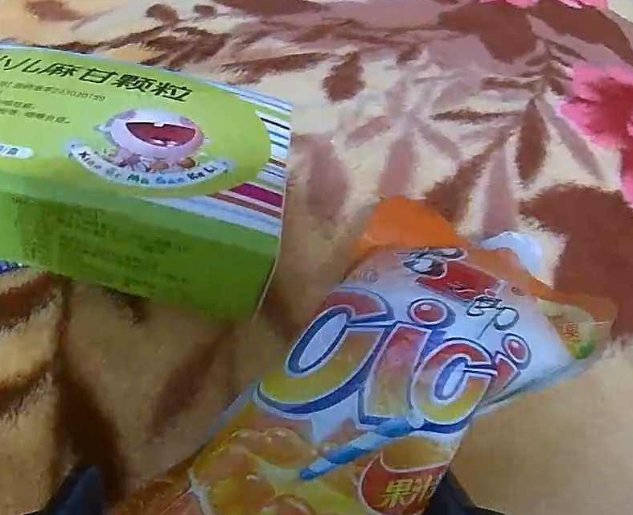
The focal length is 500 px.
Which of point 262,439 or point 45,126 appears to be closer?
point 262,439

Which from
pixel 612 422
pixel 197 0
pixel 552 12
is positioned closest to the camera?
pixel 612 422

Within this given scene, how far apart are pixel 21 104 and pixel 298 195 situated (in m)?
0.104

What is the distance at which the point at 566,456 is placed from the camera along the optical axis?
13.2 centimetres

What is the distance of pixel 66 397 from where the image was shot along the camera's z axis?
129 mm

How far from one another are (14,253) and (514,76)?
0.906ft

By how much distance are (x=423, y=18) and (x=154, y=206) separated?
10.88 inches

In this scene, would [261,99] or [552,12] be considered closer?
[261,99]

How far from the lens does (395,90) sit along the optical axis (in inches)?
9.64

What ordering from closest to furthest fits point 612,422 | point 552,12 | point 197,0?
point 612,422 < point 197,0 < point 552,12

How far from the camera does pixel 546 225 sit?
19.1cm

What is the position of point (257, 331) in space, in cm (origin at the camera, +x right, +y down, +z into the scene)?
(-1.8, 2.3, 15.0)

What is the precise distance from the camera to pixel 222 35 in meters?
0.280

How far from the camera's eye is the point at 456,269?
0.387 ft

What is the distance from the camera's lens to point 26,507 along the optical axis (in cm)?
10.7

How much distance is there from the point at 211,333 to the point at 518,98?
8.40 inches

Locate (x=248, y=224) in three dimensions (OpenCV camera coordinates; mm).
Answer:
(-17, -9, 126)

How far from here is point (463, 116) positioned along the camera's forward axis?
0.766ft

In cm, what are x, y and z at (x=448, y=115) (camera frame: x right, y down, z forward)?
(6.5, -7.1, 23.3)

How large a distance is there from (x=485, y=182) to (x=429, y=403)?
13.3 cm

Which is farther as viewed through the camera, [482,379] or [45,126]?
[45,126]

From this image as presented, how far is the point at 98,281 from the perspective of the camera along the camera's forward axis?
0.432 ft

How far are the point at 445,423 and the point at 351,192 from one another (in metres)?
0.113
